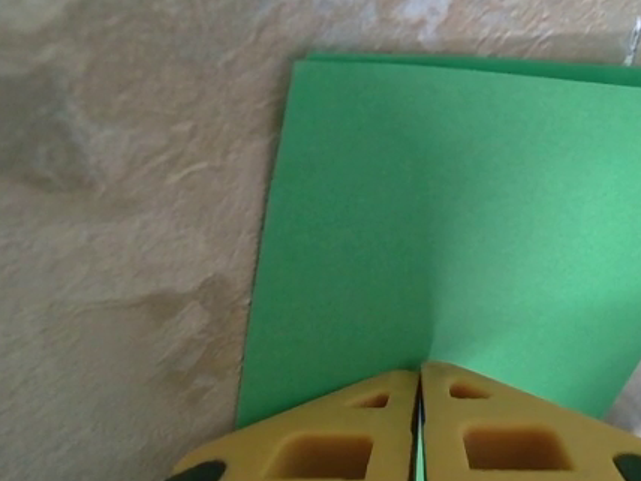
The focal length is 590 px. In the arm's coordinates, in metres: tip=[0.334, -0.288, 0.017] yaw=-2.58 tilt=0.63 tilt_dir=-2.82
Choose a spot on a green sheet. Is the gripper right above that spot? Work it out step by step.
Green sheet: pixel (502, 218)
Spot straight below the gripper: (412, 387)
Error right in the image ~ 0.012 m
Error up in the image ~ 0.031 m
Image right, in the arm's axes = (cos(yaw), sin(yaw)) = (cos(-2.58), sin(-2.58)) = (-0.846, -0.533)
Image up, in the arm's axes = (-sin(yaw), cos(yaw)) = (0.533, -0.846)
Move = error right * image right + error up * image up = 0.012 * (-0.846, -0.533) + 0.031 * (0.533, -0.846) = (0.006, -0.033) m
Goal = tip + move = (0.334, -0.288) + (0.006, -0.033) = (0.340, -0.321) m
Distance to move = sqrt(0.006**2 + (-0.033)**2) = 0.034 m
Lined up (within 0.02 m)? 0.034 >= 0.02, so no
